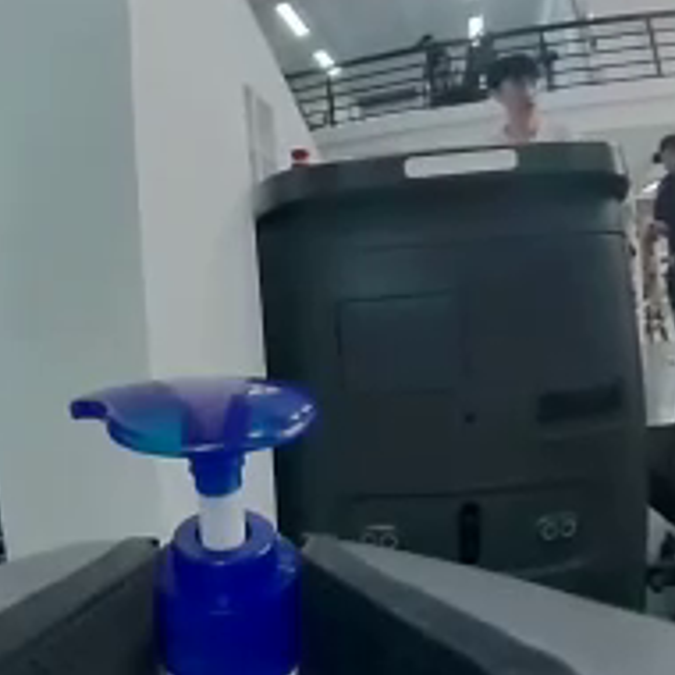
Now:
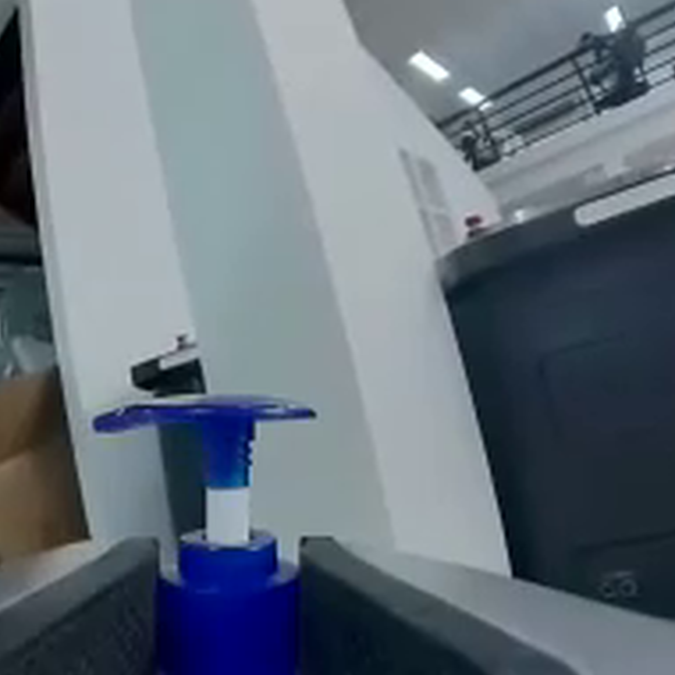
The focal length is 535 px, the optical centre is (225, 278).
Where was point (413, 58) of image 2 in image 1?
[280, 7]
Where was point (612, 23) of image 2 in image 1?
[473, 30]
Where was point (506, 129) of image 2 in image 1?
[347, 98]
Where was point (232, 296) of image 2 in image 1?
[21, 167]
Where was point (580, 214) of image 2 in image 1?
[410, 165]
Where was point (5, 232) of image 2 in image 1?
out of view
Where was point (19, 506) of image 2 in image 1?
out of view
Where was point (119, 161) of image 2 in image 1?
out of view
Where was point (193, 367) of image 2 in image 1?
out of view
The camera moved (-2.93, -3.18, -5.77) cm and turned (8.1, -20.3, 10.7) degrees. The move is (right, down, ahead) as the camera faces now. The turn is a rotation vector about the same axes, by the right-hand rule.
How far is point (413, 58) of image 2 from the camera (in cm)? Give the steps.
Match in image 1: (280, 7)
Lens distortion: too large to triangulate
Depth by eye ~ 567.9 cm
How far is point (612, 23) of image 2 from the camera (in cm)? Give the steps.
Match in image 1: (473, 30)
Lens distortion: too large to triangulate
Depth by eye ~ 444.1 cm
